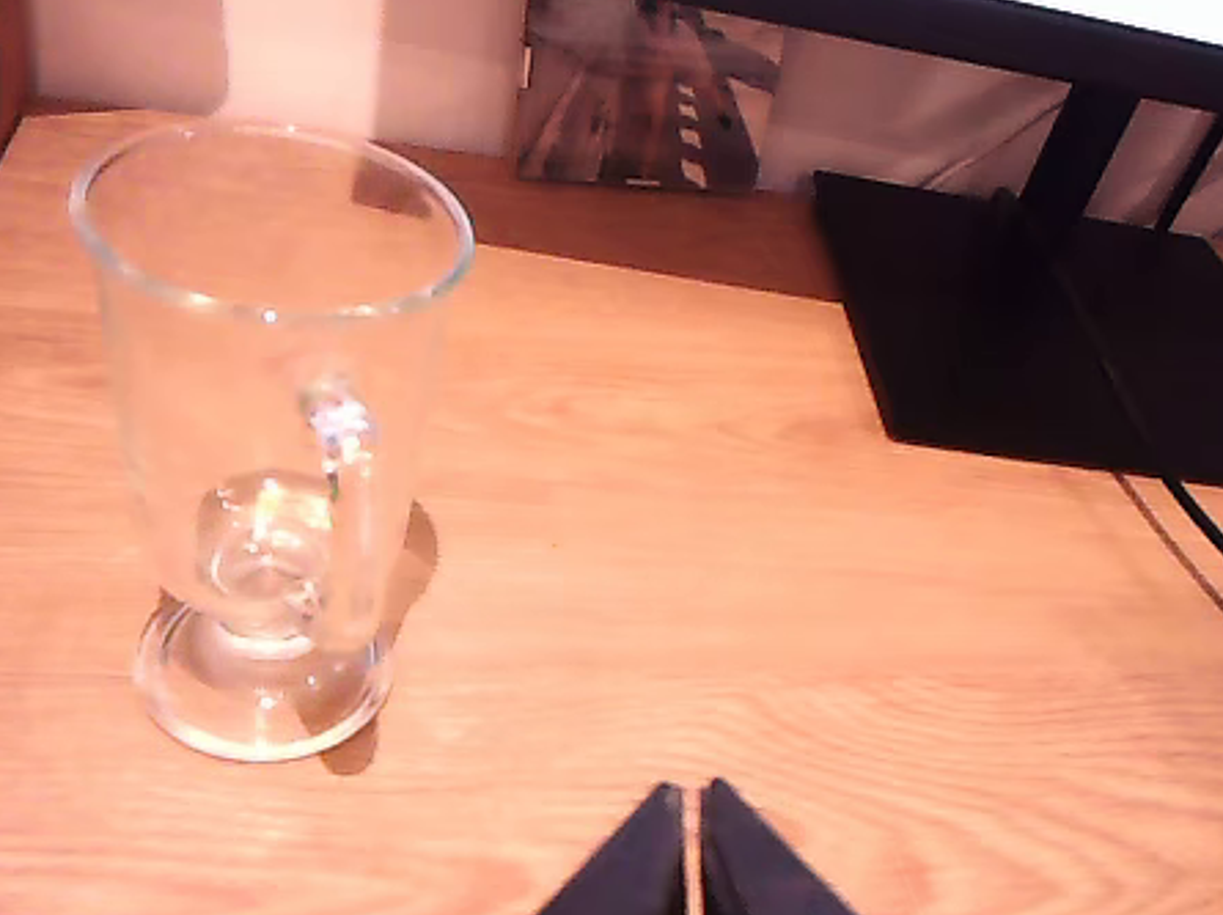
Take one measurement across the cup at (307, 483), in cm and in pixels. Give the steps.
True size ≈ 12.5 cm
Edges: (258, 126), (343, 736)
Apparent size = √((343 - 258)² + (736 - 126)²) = 616 px
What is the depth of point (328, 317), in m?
0.183
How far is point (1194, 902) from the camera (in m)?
0.288
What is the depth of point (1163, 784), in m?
0.314
